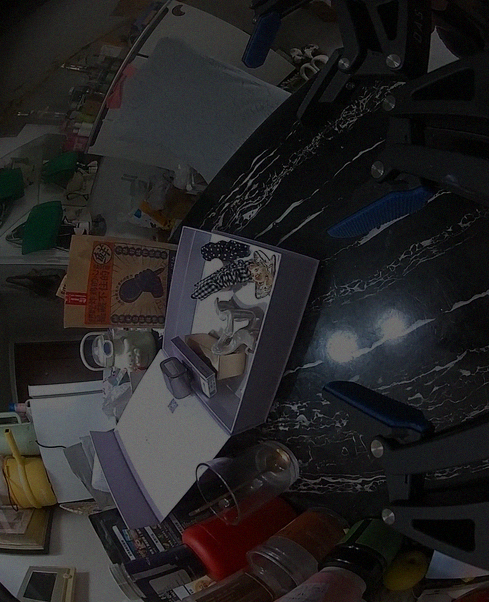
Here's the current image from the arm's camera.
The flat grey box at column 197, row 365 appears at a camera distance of 32.0 cm.
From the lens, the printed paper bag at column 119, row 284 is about 38.2 cm away.
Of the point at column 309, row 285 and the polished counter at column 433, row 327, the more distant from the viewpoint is the point at column 309, row 285.
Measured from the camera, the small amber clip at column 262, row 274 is 26.1 cm away.
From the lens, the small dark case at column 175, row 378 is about 31.3 cm away.
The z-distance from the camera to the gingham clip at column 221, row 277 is 31.2 cm.
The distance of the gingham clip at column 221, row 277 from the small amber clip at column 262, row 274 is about 7.0 cm.
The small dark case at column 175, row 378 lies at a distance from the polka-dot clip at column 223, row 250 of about 18.5 cm.
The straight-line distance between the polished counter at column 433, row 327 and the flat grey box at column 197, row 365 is 27.7 cm.
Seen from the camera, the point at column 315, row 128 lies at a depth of 25.5 cm.
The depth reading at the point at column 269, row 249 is 24.2 cm.
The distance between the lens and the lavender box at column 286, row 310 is 25.3 cm.
